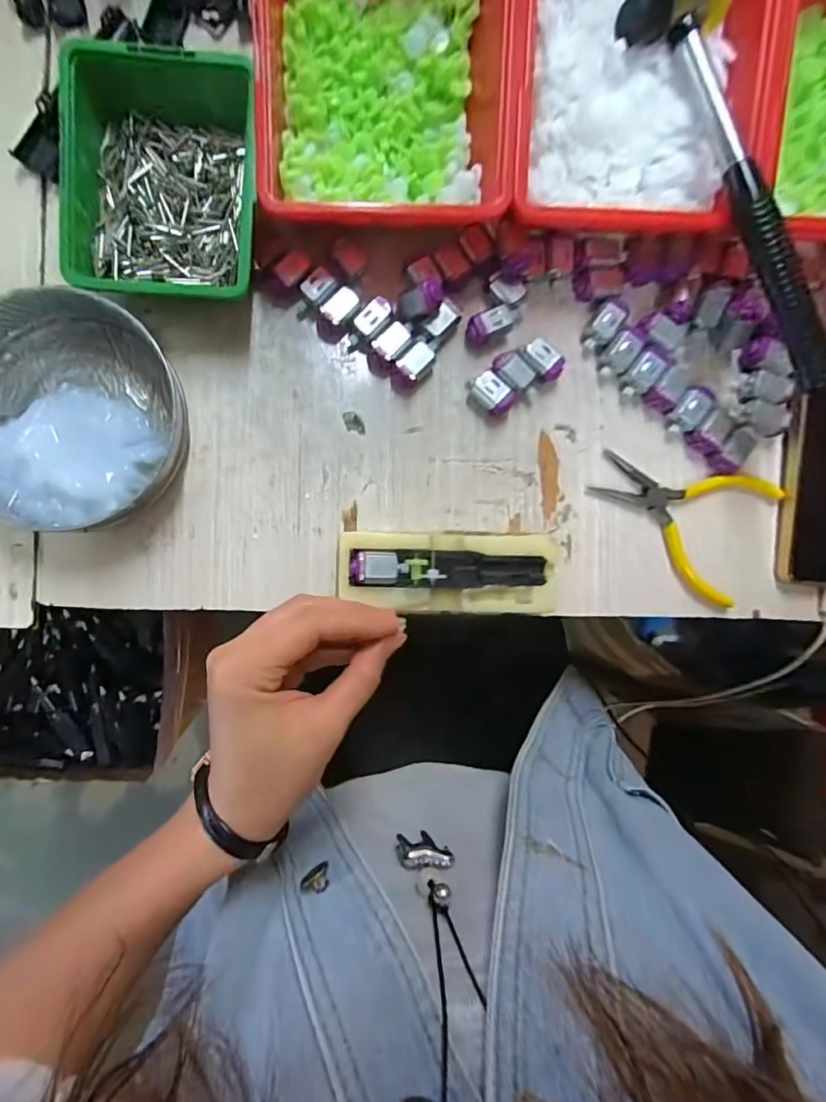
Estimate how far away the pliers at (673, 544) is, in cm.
33.2
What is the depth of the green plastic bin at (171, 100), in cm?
30.0
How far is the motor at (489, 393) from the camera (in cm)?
32.7
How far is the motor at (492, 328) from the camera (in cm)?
32.8
